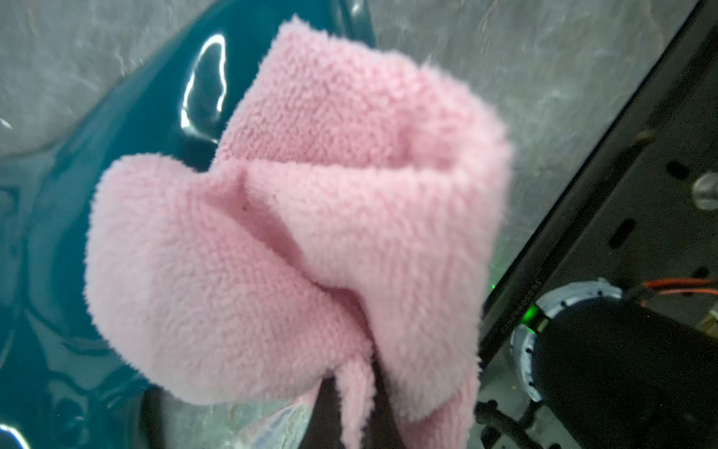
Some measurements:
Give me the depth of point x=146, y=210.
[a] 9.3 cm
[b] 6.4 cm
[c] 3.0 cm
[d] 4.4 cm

b

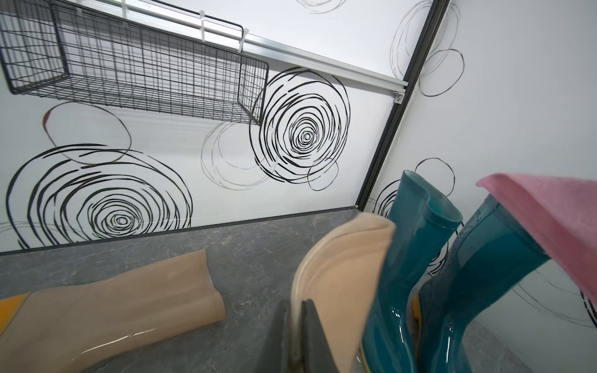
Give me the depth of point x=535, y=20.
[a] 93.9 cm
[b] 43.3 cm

b

